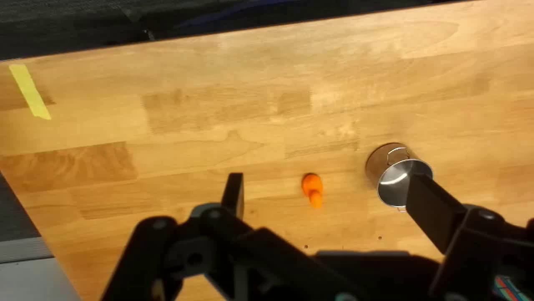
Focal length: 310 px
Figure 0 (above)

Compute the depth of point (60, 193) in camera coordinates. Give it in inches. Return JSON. {"answer_in": 22.2}
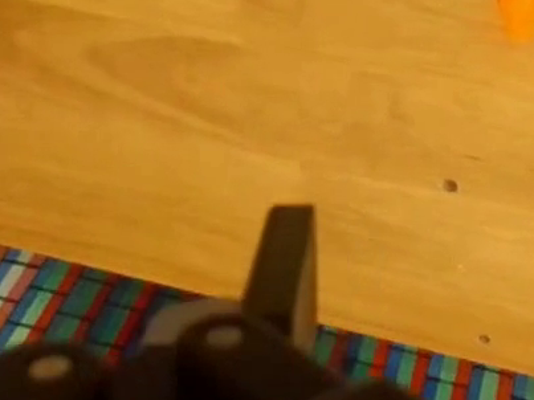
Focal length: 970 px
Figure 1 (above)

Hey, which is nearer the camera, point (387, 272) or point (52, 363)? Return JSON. {"answer": "point (52, 363)"}
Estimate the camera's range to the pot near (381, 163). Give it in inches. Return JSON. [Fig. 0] {"answer_in": 20.9}
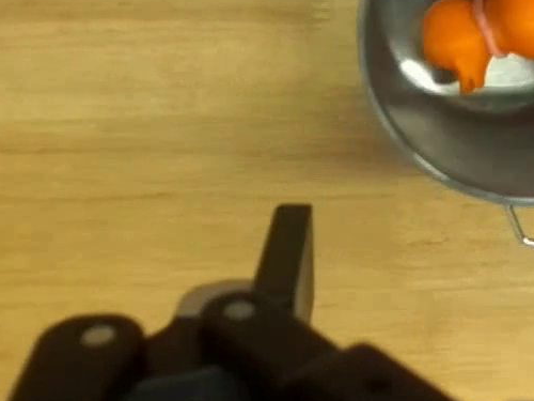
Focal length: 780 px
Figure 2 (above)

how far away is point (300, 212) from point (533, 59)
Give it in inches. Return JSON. {"answer_in": 4.8}
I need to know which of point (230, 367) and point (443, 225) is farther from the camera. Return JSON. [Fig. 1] {"answer": "point (443, 225)"}
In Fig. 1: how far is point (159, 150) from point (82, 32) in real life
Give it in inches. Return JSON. {"answer_in": 3.5}
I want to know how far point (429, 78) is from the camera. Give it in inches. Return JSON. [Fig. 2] {"answer_in": 10.1}
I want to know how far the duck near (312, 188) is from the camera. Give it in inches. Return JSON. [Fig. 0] {"answer_in": 21.9}
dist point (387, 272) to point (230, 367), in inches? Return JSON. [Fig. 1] {"answer_in": 20.2}
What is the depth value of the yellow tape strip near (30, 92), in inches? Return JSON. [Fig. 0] {"answer_in": 18.6}
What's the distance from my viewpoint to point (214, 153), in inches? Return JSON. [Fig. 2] {"answer_in": 11.5}
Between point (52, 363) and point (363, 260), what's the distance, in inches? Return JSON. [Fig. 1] {"answer_in": 20.1}
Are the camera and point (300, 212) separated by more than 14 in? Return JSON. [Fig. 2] {"answer": false}
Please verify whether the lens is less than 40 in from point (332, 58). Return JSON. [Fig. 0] {"answer": true}
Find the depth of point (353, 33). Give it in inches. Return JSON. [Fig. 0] {"answer_in": 17.8}
